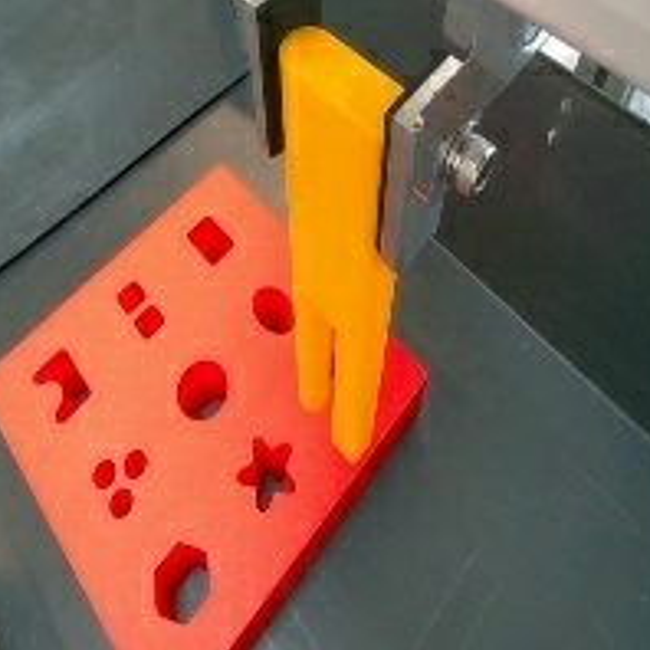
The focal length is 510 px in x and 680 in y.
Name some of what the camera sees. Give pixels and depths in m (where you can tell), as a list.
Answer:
- bar (333, 247): 0.152 m
- red block (201, 408)

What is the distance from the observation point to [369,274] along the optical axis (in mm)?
147

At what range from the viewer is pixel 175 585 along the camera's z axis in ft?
1.111

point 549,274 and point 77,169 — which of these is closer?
point 549,274

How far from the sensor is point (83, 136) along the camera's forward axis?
0.485m

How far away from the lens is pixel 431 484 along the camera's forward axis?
15.05 inches

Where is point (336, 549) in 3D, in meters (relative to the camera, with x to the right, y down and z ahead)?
(0.008, 0.117, 0.363)

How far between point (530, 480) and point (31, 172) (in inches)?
18.69

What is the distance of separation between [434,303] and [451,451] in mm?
101

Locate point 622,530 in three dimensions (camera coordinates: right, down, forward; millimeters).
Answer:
(209, 108, 368)

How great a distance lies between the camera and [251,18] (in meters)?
0.123

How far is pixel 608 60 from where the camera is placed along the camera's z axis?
6.6cm

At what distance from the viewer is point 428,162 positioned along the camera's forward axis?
0.108 meters

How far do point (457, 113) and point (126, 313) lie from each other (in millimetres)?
334

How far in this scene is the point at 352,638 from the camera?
0.341m

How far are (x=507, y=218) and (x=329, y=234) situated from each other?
1.001 ft

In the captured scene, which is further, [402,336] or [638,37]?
[402,336]
